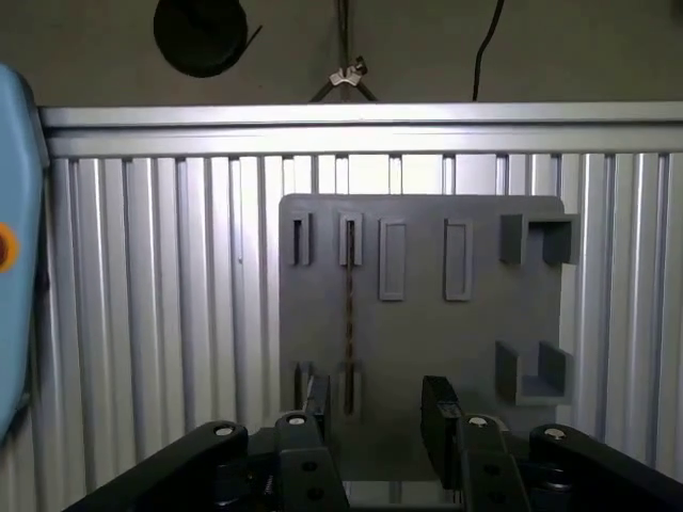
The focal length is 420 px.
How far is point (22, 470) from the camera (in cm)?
32.5
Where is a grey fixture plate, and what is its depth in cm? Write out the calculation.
Pixel: (454, 293)
Edge pixels: (281, 338), (557, 338)
Apparent size = 557 - 281 = 276 px
True size: about 20.4 cm
Distance from the camera = focal length * true size / apparent size = 420 * 20.4 / 276 = 31.0 cm
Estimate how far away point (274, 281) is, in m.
0.31
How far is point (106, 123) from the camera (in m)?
0.31
